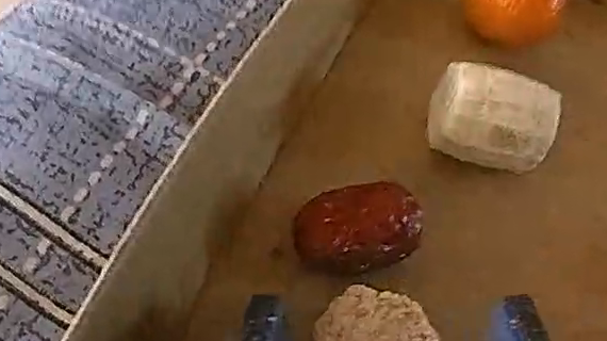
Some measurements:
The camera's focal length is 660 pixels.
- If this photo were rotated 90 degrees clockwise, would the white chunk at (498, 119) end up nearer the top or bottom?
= bottom
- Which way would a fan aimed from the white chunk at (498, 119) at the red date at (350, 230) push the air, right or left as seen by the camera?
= left
